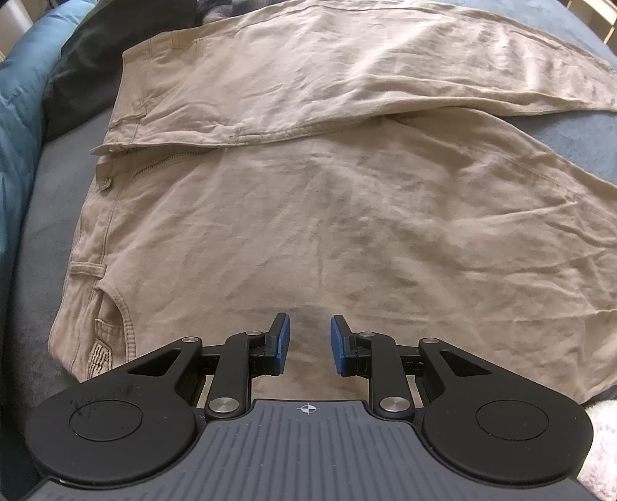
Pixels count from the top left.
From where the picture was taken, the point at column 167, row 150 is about 22.8 centimetres away.
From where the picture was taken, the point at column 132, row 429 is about 4.8 centimetres away.
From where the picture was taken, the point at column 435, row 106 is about 20.1 centimetres away.
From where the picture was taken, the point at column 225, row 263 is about 19.6 centimetres away.
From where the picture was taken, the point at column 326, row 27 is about 26.0 centimetres away.
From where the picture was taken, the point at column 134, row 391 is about 6.1 centimetres away.
